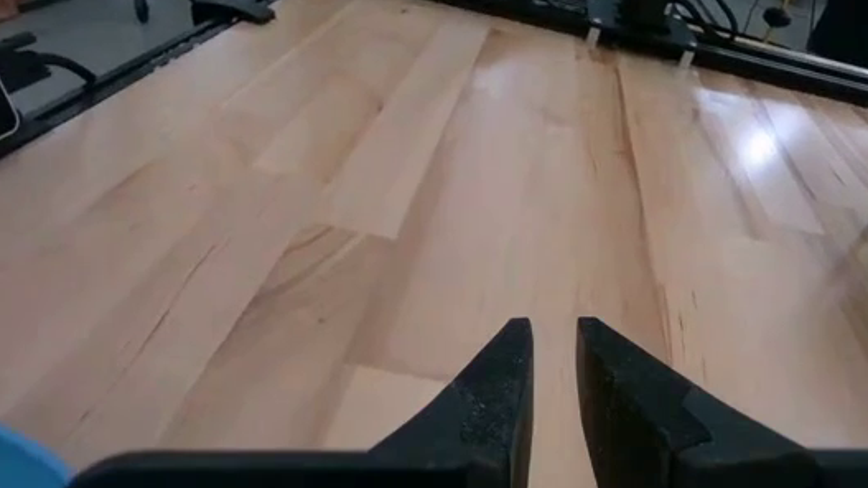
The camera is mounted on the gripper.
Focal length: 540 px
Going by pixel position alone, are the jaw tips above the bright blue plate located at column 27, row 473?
Yes.
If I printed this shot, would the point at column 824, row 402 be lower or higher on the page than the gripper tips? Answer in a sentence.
The point at column 824, row 402 is lower in the shot.
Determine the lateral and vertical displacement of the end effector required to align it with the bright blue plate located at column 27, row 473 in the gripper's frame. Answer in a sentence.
The in-plane displacement from the gripper axis to the bright blue plate located at column 27, row 473 amounts to 13.3 centimeters to the left and 4.5 centimeters down.
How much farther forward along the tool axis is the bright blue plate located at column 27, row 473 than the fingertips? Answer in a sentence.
Along where the gripper points, the separation between its tips and the bright blue plate located at column 27, row 473 is 1.0 centimeters.
